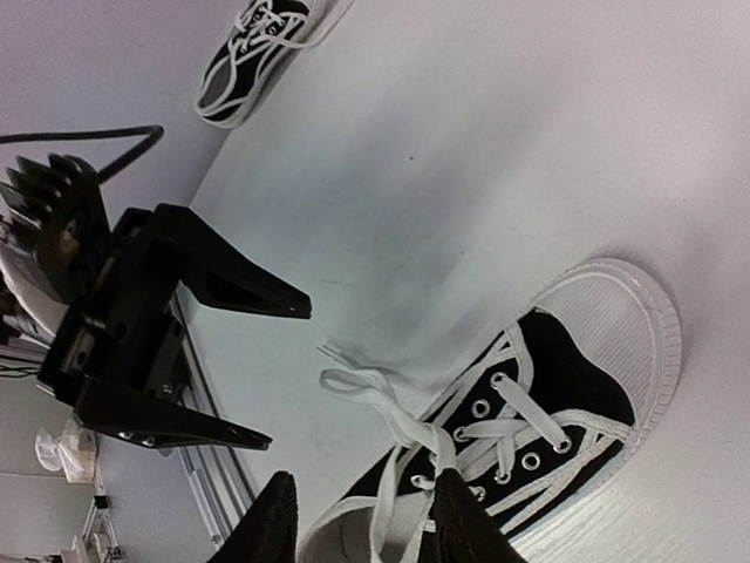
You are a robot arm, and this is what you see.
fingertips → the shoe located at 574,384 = 11.4 cm
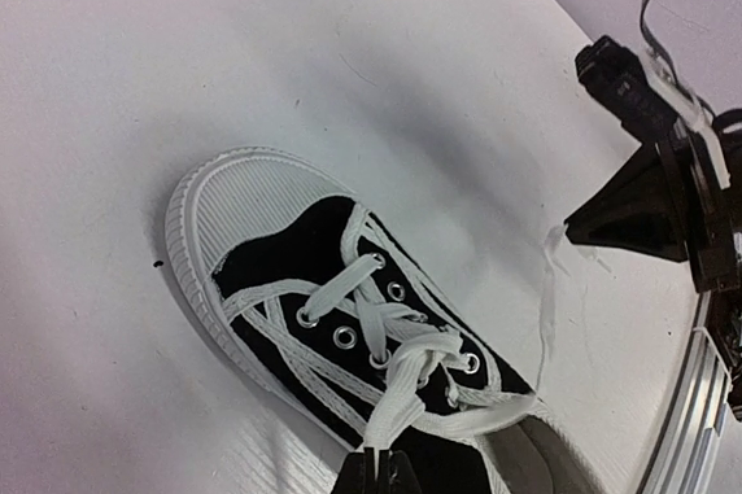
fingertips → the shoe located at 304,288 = 8.3 cm
